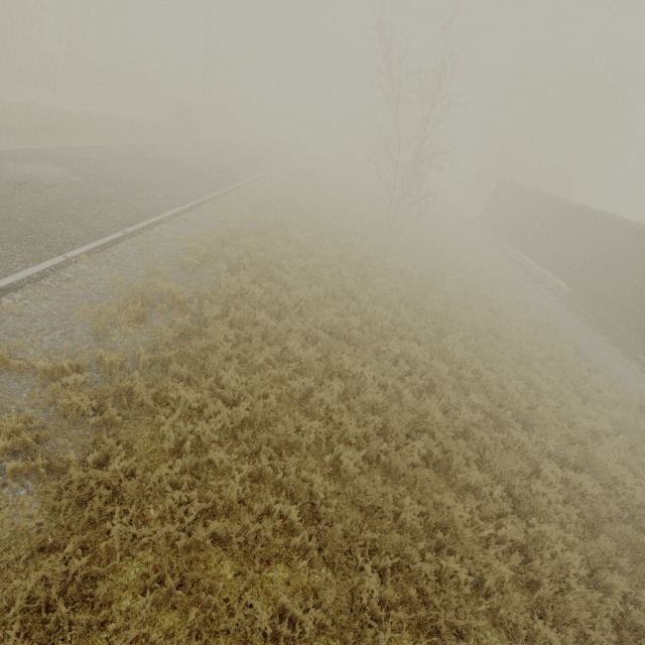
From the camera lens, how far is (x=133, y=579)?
390 cm

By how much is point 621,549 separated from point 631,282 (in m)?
13.0

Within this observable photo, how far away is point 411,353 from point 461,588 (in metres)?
5.48

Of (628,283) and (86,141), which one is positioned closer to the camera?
(628,283)

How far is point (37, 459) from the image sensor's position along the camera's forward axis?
4.26m

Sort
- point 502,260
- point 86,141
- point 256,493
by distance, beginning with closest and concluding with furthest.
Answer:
point 256,493, point 86,141, point 502,260

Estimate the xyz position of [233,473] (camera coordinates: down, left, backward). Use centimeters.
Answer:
(228, 135, -489)

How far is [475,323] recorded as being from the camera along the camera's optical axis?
43.3ft

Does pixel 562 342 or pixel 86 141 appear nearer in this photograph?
pixel 562 342

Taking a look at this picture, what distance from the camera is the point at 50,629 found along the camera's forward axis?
3301 mm

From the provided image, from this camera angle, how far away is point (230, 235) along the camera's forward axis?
13047mm

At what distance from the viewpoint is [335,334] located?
971 centimetres

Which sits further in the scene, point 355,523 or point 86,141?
point 86,141

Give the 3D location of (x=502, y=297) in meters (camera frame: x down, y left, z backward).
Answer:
(-1.33, -9.68, -17.36)

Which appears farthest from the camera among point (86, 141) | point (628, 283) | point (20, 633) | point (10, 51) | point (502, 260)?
point (10, 51)

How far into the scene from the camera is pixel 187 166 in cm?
1917

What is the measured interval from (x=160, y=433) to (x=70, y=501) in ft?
4.16

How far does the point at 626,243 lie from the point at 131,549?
21112 mm

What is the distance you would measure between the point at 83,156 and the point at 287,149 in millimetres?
32653

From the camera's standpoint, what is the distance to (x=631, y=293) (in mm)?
14203

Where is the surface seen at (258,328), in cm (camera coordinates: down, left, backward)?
(14, 161, -813)
